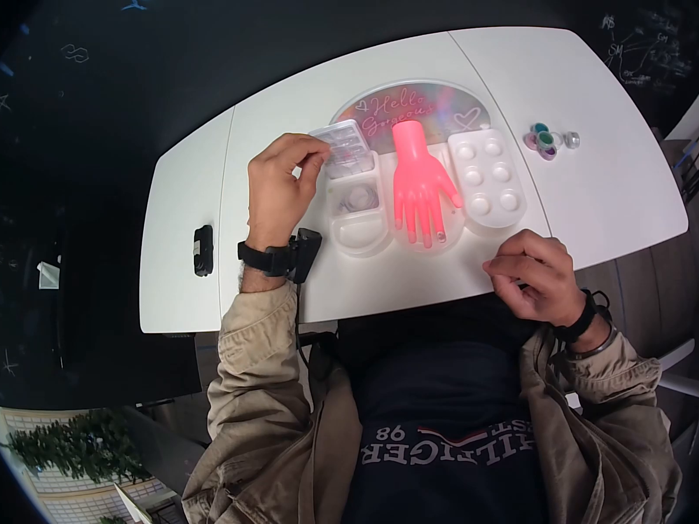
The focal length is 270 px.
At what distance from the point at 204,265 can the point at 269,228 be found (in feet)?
1.043

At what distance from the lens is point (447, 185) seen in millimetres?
320

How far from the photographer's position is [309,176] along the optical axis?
11.98 inches

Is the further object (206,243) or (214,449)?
(206,243)

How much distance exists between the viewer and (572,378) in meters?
0.237

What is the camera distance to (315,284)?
42.6 cm

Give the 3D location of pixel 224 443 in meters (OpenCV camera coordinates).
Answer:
(-0.141, 0.201, 0.223)

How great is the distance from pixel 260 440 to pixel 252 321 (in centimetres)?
14.6

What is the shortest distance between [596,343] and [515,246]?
17.4 cm

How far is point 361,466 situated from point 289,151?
1.060ft

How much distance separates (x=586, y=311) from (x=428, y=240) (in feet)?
0.730

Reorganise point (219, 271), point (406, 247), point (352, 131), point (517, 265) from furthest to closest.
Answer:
point (219, 271) > point (406, 247) > point (352, 131) > point (517, 265)

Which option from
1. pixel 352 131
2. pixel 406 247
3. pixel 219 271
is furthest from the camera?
pixel 219 271

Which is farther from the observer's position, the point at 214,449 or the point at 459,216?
the point at 459,216

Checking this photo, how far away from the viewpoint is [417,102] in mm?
285

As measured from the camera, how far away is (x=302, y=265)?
35.2 cm

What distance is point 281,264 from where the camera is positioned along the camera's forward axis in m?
0.314

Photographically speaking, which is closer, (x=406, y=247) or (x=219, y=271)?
(x=406, y=247)

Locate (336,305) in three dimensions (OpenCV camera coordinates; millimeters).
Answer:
(-20, 68, 412)

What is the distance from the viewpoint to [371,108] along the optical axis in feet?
0.967

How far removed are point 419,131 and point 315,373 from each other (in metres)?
0.448

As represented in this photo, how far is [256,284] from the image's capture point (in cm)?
30.6

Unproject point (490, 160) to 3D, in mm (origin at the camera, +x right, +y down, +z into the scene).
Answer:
(201, -145, 327)
